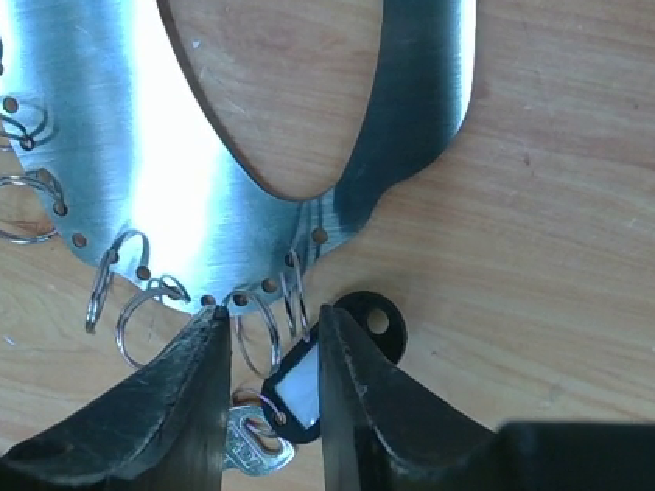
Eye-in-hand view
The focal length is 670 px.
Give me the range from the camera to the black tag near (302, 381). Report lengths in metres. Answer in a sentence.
It's 0.176 m away.
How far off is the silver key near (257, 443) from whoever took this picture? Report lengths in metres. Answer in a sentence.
That's 0.191 m.
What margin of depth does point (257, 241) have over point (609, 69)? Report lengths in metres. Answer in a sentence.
It's 0.023 m deeper.
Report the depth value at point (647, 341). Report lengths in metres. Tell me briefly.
About 0.167 m.
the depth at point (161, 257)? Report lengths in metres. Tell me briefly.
Roughly 0.175 m.
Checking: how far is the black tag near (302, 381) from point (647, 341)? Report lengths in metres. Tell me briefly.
Just about 0.085 m.
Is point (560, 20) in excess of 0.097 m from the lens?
Yes
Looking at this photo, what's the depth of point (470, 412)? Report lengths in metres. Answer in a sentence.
It's roughly 0.180 m from the lens.
